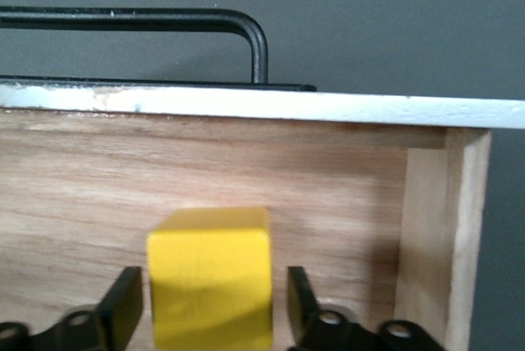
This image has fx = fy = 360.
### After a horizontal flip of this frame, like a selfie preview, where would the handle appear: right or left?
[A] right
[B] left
[A]

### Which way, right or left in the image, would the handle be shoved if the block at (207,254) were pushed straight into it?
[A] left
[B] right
[A]

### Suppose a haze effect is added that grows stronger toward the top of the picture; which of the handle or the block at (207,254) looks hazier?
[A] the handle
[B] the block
[A]

